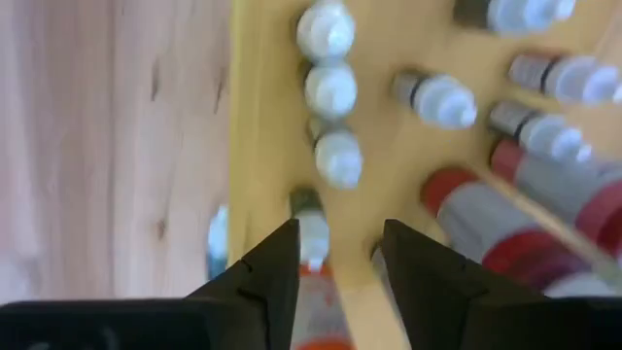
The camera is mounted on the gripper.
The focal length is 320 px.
distance camera to the surface at (468, 270) (centimeters) = 6.9
the surface at (314, 221) range from camera (centimeters) = 14.7
the surface at (280, 154) z distance from camera (centimeters) = 16.1
the surface at (168, 117) compared to the surface at (583, 274), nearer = surface at (583, 274)
distance the surface at (168, 117) to the surface at (326, 295) (centimeters) = 11.5
nearer item, the surface at (194, 85) vs the surface at (326, 295) = surface at (194, 85)
range the surface at (583, 274) to the surface at (194, 85) (centimeters) = 17.2
